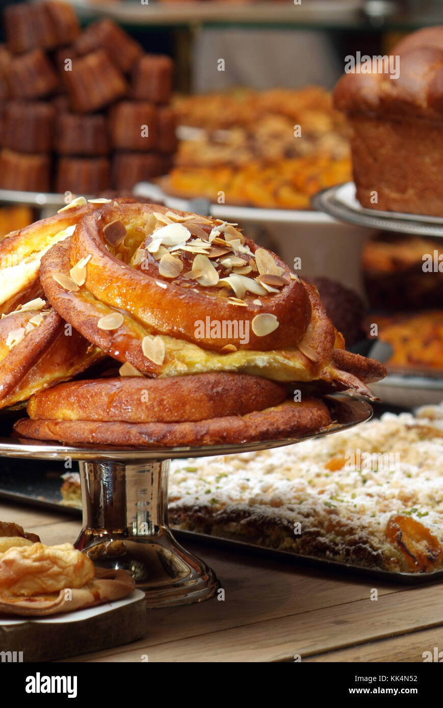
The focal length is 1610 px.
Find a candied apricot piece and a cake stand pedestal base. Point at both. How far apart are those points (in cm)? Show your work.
Candied apricot piece: at (415, 542), depth ~ 74.3 cm
Cake stand pedestal base: at (139, 532), depth ~ 71.2 cm
Gap across the image ~ 12.6 cm
Depth gap = 74.3 - 71.2 = 3.1 cm
Total distance = sqrt(gap across the image**2 + depth gap**2) = sqrt(12.6**2 + 3.1**2) = 13.0 cm
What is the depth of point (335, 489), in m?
0.825
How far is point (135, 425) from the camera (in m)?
0.632
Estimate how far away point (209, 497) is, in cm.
82.1
